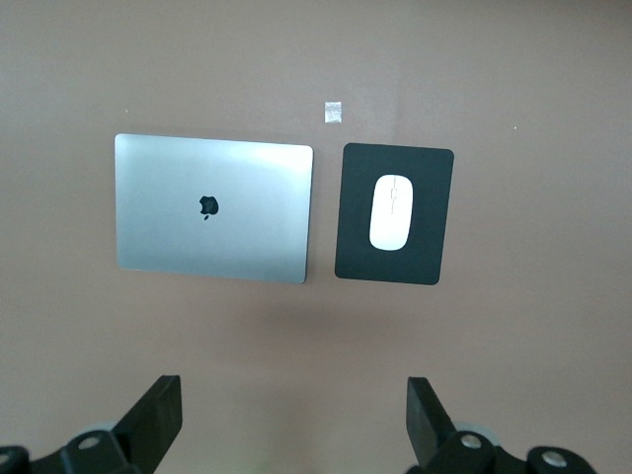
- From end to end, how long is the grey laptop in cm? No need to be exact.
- about 30 cm
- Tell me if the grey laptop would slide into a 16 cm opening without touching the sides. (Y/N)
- N
